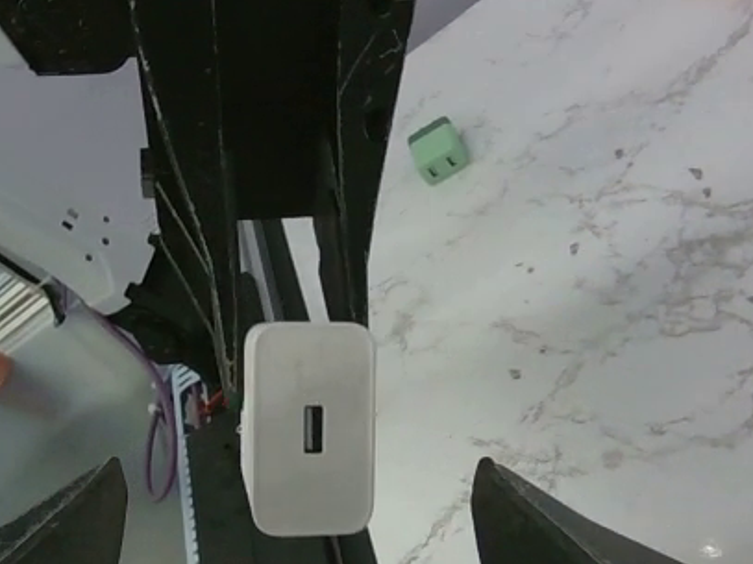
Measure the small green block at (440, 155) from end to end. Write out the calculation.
Actual span ≈ 5.0 cm
Endpoints: (424, 125), (451, 174)
Apparent span = sqrt((451 - 424)^2 + (174 - 125)^2) = 56 px
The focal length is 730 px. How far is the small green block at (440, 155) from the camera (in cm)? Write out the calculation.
Depth = focal length * actual span / apparent span = 730 * 5.0 / 56 = 65.2 cm
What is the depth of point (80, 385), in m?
0.821
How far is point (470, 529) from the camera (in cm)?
46.7
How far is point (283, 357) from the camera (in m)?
0.177
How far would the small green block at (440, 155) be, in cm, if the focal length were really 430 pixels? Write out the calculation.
Depth = focal length * actual span / apparent span = 430 * 5.0 / 56 = 38.4 cm
